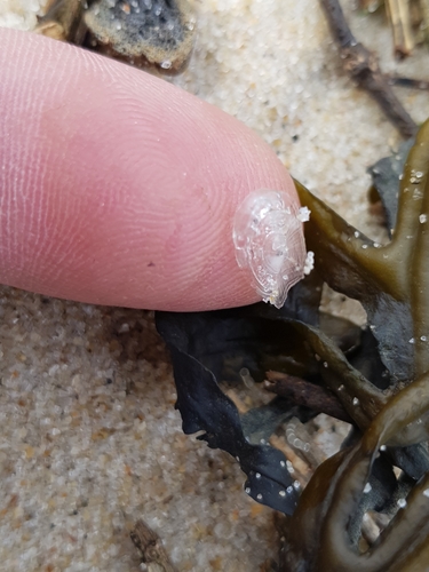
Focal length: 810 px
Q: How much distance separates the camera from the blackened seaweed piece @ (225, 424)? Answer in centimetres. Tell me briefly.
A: Measured from the camera, the blackened seaweed piece @ (225, 424) is 5.7cm away.
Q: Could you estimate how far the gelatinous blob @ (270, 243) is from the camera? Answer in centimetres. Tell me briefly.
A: Along the camera's viewing axis, the gelatinous blob @ (270, 243) is 5.6cm out.
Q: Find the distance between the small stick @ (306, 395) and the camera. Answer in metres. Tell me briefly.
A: Relative to the camera, the small stick @ (306, 395) sits at a depth of 0.059m.
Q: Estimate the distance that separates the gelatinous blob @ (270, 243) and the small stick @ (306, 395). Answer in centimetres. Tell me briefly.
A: distance from the gelatinous blob @ (270, 243) to the small stick @ (306, 395) is roughly 1.2cm
